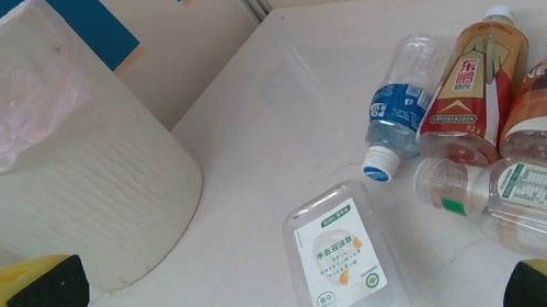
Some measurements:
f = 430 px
The white label located at column 343, row 272: how wide? (in cm) Roughly is fine. Leave out the unit.
6
Camera distance of the blue label located at column 402, row 104? (in cm) Roughly is fine. Leave out the unit.
40
